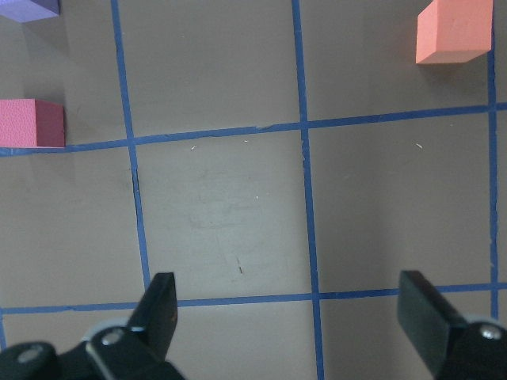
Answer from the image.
[request] I need to line up with the orange block. How far sideways, in mm? Roughly is fine. Answer in JSON. Use signs: + is right.
[reply] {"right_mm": 196}
[request] Along the line the hand is pointing, how far ahead of the fingertips does the orange block lie, in mm? Roughly is fine. Answer in JSON.
[reply] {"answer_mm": 293}
[request] How far is the orange block displaced vertically from the end effector's aim, in the end effector frame, in mm? Roughly is fine. Answer in JSON. Positive means up.
[reply] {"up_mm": 162}
